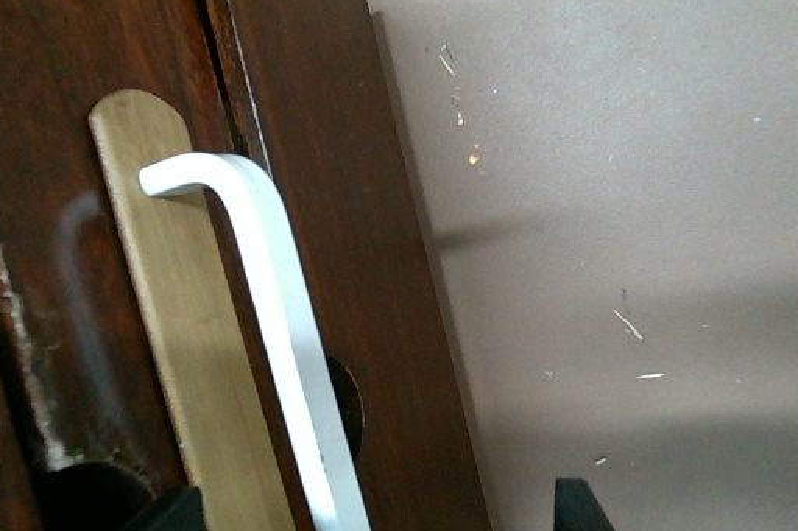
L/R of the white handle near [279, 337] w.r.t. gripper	left
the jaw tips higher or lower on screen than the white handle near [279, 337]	lower
